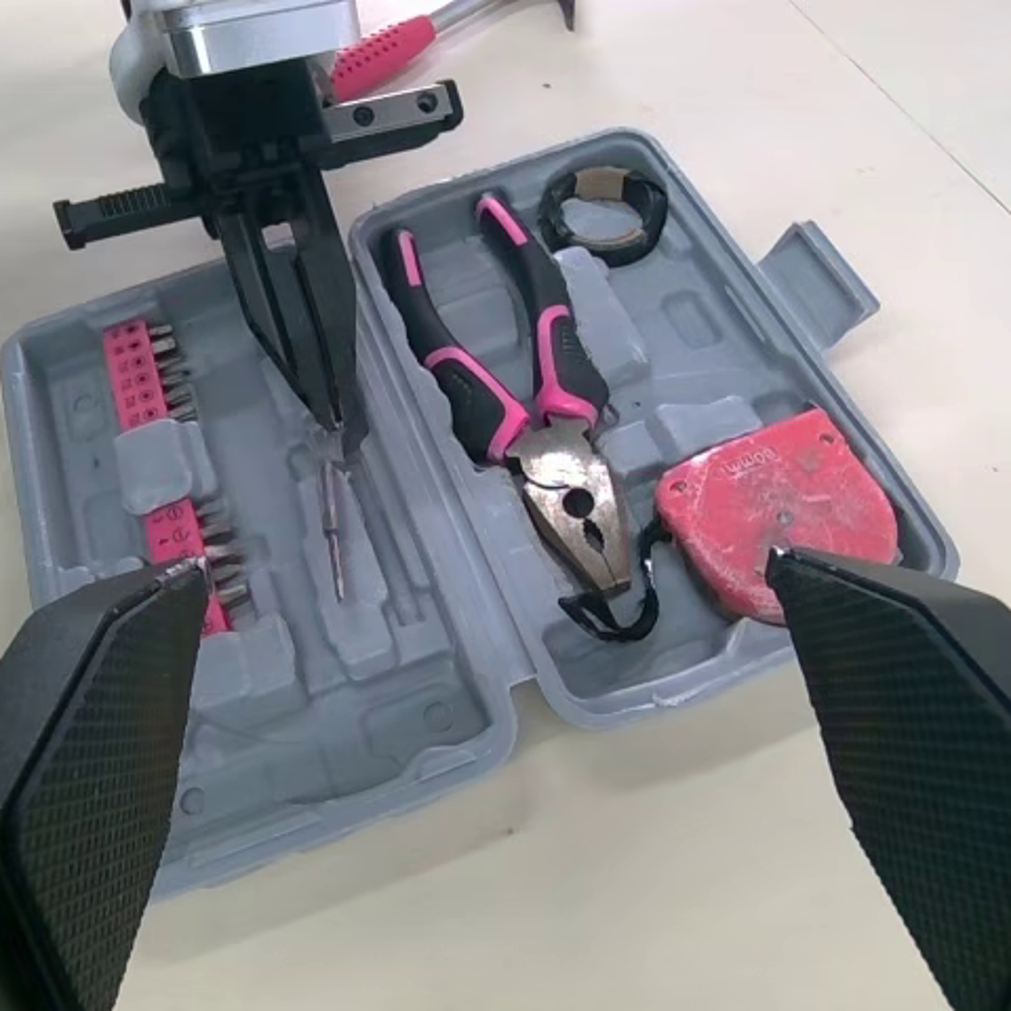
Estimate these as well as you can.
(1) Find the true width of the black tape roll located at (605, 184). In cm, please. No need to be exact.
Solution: Around 4cm, I'd say.
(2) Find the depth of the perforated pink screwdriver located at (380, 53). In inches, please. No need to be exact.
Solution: The camera is 14in from the perforated pink screwdriver located at (380, 53).
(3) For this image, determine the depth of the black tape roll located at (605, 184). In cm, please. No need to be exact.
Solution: 30cm, roughly.
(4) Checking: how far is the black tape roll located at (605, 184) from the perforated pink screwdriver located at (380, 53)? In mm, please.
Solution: Around 121mm.
